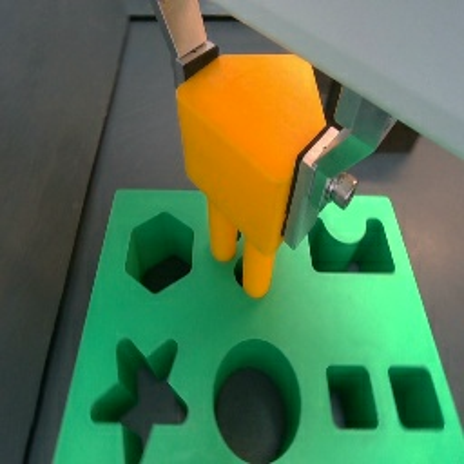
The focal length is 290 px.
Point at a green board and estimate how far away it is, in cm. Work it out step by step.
Location: (341, 332)
Endpoints: (86, 327), (428, 327)
Span in the image = 428 - 86 = 342 px
Real span ≈ 22.8 cm
Distance from the camera = focal length × real span / span in the image = 290 × 22.8 / 342 = 19.3 cm
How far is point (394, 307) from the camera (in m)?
0.194
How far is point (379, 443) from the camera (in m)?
0.159
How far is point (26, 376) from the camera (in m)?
0.202
